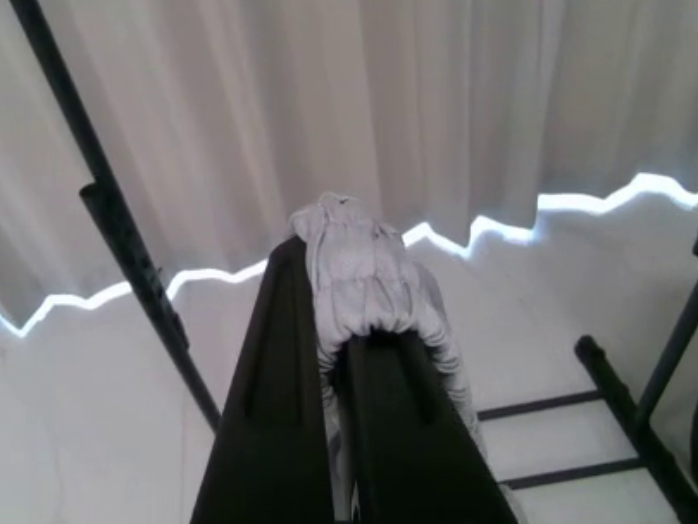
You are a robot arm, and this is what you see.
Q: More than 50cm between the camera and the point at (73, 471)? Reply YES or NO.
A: YES
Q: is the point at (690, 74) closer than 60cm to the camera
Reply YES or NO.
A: NO
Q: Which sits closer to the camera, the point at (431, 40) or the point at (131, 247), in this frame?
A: The point at (131, 247)
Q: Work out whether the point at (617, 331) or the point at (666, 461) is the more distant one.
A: The point at (617, 331)
